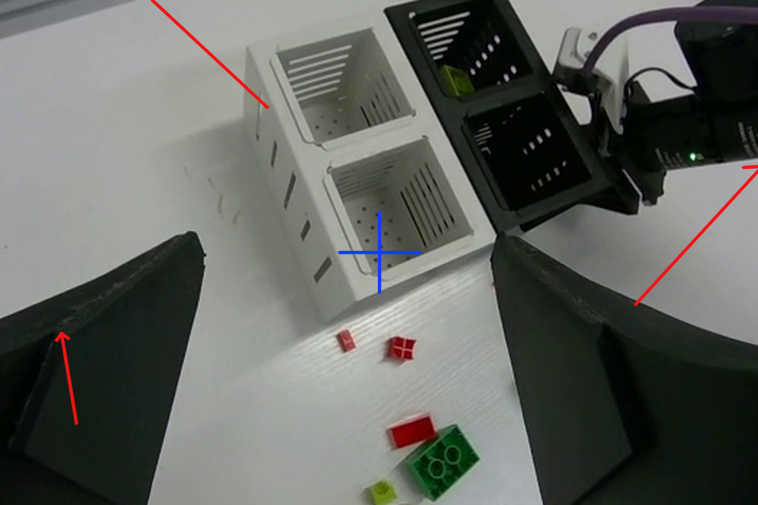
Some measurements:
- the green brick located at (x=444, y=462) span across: 53 mm
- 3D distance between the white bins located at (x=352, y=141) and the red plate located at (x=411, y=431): 232 mm
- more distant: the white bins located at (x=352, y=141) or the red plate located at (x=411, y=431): the red plate
